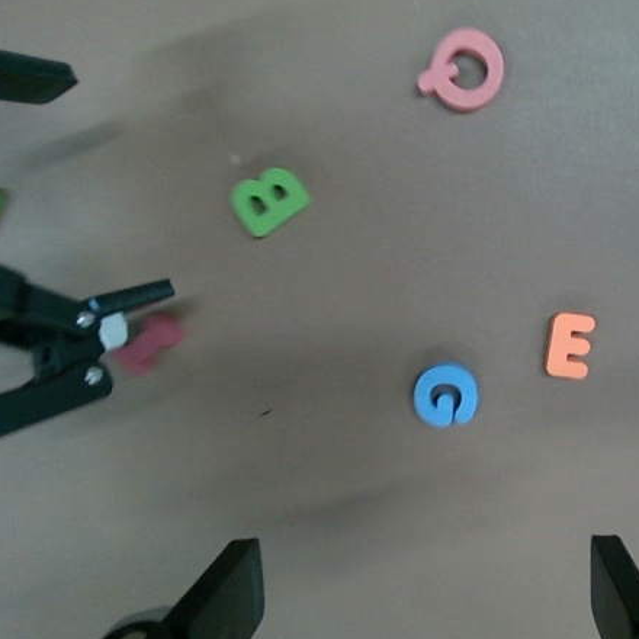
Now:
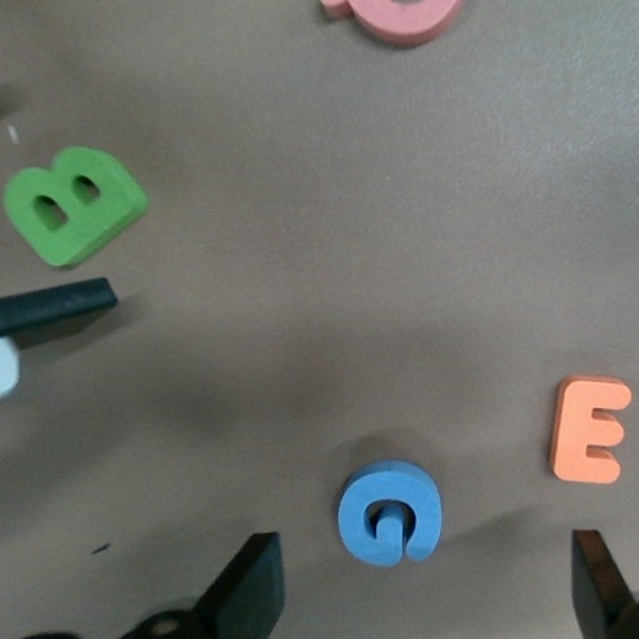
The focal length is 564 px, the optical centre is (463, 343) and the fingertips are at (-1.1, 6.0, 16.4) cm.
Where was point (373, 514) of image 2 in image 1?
[435, 394]
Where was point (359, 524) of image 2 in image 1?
[426, 400]
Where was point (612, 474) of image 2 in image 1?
[582, 372]
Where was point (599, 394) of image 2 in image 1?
[575, 322]
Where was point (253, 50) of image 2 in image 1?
[376, 112]
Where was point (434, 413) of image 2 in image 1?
[473, 332]
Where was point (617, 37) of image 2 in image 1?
[591, 108]
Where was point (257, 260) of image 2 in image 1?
[372, 235]
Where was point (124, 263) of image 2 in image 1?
[294, 235]
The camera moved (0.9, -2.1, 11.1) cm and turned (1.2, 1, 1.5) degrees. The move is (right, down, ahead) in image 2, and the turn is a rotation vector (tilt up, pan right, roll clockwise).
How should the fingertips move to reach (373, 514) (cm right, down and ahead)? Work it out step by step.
Match in image 1: (435, 394)
Lens distortion: small
Without the rotation = (435, 394) rotated by (-1.2, -1, -1.5) degrees = (427, 407)
Parallax in y = 407 - 514 = -107 px
Pixels from centre = 407 - 343 = 64 px
Depth = (focal length * move down - pixels from centre * move ahead) / parallax = (564 * (-2.1) - 64 * 11.1) / (-107) = (-1184.4 - 710.4) / (-107) = -1894.8 / (-107) = 17.7 cm
Right of the camera = (x - centre x) * depth / focal length = (373 - 463) * 17.7 / 564 = -2.8 cm
Down from the camera = (y - centre y) * depth / focal length = (514 - 343) * 17.7 / 564 = 5.4 cm
From the fingertips = (right, down, depth) - fingertips = (-2.8, 5.4, 17.7) - (-1.1, 6.0, 16.4) = (-1.7, -0.6, 1.3) cm
Between the fingers? maybe
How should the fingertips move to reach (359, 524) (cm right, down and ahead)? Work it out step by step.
Match in image 1: (426, 400)
Lens distortion: small
Without the rotation = (426, 400) rotated by (-1.2, -1, -1.5) degrees = (418, 413)
Parallax in y = 413 - 524 = -111 px
Pixels from centre = 413 - 343 = 70 px
Depth = (focal length * move down - pixels from centre * move ahead) / parallax = (564 * (-2.1) - 70 * 11.1) / (-111) = (-1184.4 - 777) / (-111) = -1961.4 / (-111) = 17.7 cm
Right of the camera = (x - centre x) * depth / focal length = (359 - 463) * 17.7 / 564 = -3.3 cm
Down from the camera = (y - centre y) * depth / focal length = (524 - 343) * 17.7 / 564 = 5.7 cm
From the fingertips = (right, down, depth) - fingertips = (-3.3, 5.7, 17.7) - (-1.1, 6.0, 16.4) = (-2.2, -0.3, 1.3) cm
Between the fingers? maybe
